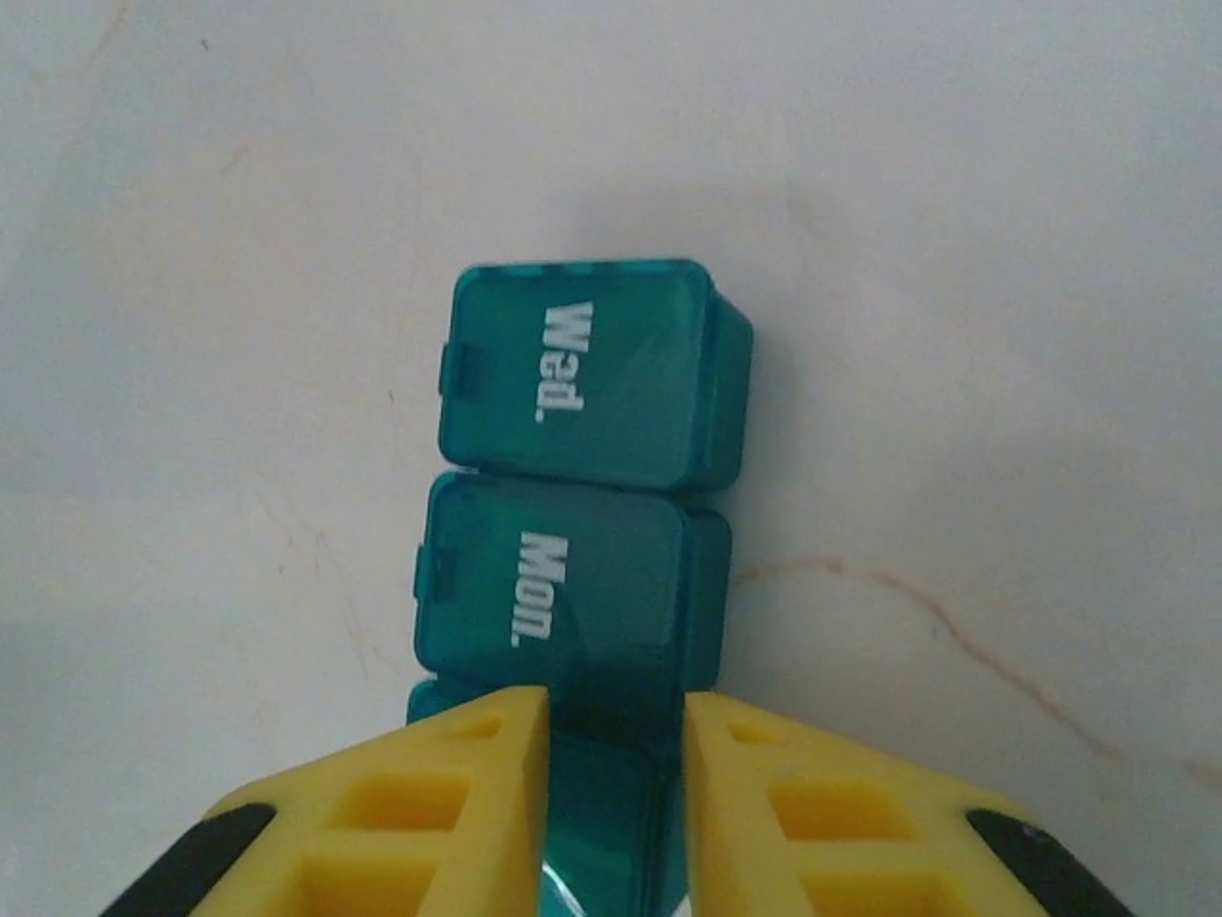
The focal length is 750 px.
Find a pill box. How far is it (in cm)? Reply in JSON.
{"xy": [592, 371], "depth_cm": 9.3}
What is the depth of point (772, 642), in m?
0.105
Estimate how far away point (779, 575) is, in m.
0.105
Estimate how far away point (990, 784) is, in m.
0.091
